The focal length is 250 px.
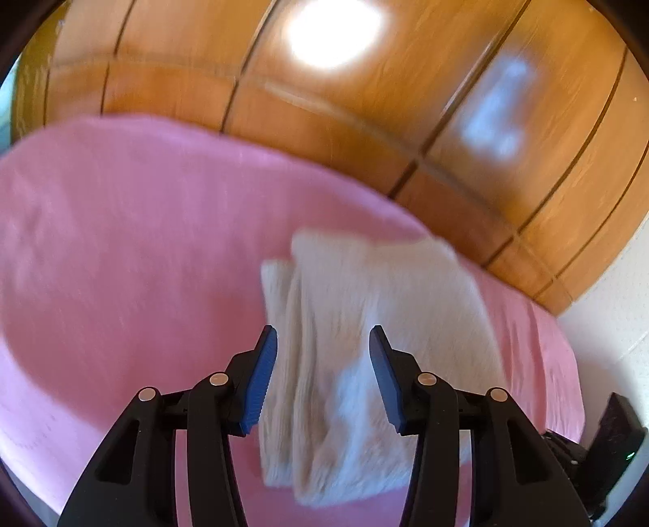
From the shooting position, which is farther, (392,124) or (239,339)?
(392,124)

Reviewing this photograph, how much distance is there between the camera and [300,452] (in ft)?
0.45

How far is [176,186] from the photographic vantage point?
273mm

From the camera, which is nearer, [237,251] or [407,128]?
[237,251]

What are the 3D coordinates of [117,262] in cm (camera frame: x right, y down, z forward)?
(-19.4, -0.6, 17.5)

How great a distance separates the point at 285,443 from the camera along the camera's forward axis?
0.14 metres

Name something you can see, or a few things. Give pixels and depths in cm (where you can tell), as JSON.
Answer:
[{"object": "cream ribbed cloth", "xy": [365, 324]}, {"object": "pink bedspread", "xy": [121, 243], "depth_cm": 18.8}]

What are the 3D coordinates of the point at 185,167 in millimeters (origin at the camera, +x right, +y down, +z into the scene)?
(-203, -148, 304)

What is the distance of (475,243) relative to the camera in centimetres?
59.5

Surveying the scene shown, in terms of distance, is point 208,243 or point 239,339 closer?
point 239,339

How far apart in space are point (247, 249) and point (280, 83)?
1.133 ft

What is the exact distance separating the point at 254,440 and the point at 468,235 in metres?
0.65

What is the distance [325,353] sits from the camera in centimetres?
18.5

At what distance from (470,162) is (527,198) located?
0.23m

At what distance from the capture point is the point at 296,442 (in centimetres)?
14.1

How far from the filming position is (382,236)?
16.69 inches

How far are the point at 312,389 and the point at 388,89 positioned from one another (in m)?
0.49

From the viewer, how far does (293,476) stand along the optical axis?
0.407 ft
